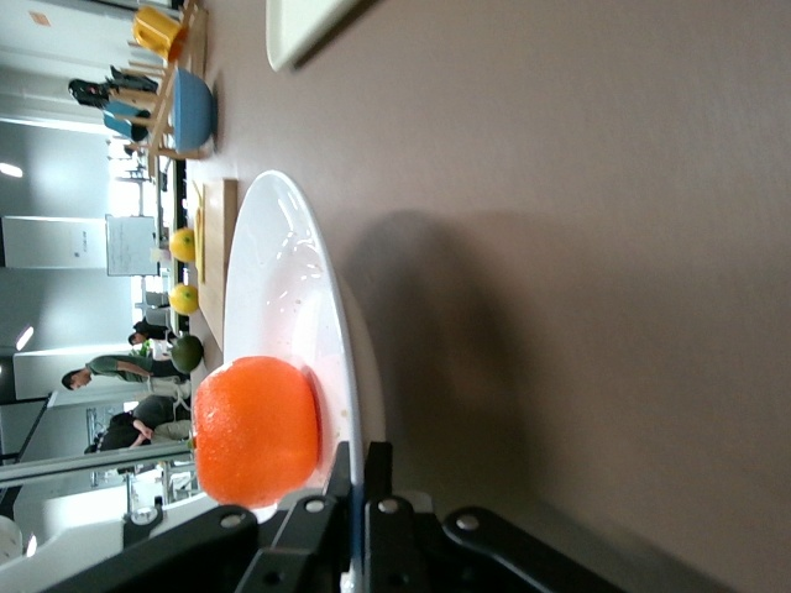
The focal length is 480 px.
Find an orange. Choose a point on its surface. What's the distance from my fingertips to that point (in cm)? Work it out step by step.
Where the fingertips would meet: at (367, 472), depth ≈ 16.4 cm
Orange: at (253, 408), depth ≈ 21.2 cm
Ahead = object depth - fingertip depth = 21.2 - 16.4 = 4.8 cm
Right of the fingertips ≈ -5.3 cm
Down from the fingertips ≈ -1.1 cm
Distance = sqrt(ahead^2 + right^2 + down^2) = sqrt(4.8^2 + (-5.3)^2 + (-1.1)^2) = 7.2 cm
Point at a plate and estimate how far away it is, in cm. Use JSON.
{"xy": [287, 297], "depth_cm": 26.5}
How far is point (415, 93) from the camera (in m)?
0.218
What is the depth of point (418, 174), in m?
0.217
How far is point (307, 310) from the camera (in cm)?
25.2
